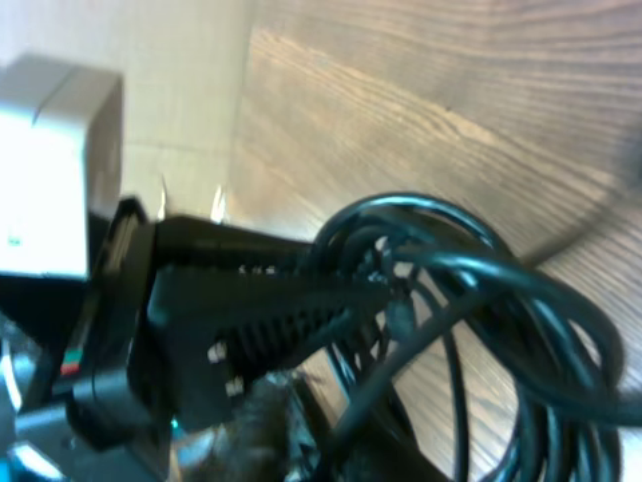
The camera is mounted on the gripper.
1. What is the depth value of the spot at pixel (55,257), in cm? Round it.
10cm
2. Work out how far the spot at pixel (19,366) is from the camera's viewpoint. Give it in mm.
128mm
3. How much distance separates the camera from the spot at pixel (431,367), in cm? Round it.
35cm
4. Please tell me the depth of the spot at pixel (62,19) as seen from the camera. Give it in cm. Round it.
59cm
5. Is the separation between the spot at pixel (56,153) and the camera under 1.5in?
no
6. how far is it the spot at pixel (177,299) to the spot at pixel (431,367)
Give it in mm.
276mm
